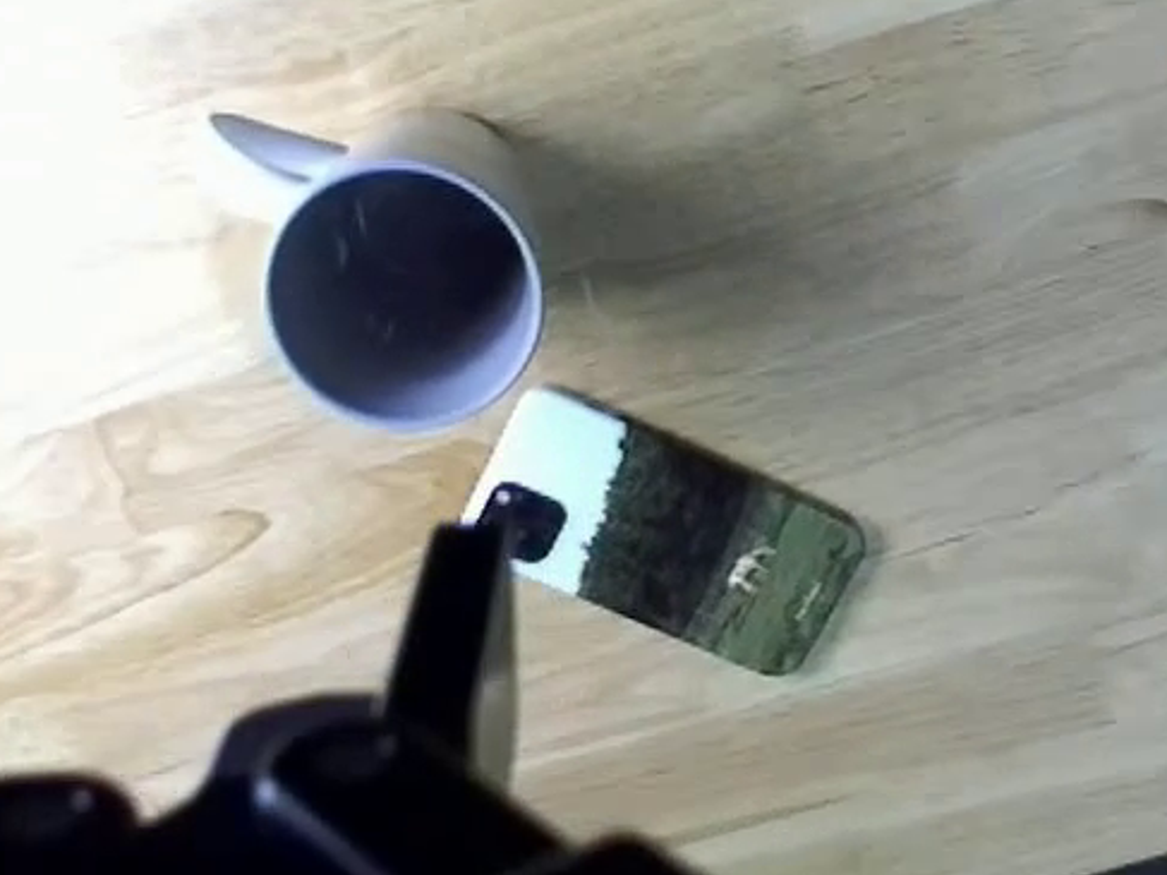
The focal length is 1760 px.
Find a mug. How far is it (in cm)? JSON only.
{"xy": [406, 298], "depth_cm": 64.0}
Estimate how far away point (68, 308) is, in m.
0.653
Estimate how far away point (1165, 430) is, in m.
0.690
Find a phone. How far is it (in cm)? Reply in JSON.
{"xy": [676, 535], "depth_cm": 68.6}
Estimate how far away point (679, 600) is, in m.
0.695
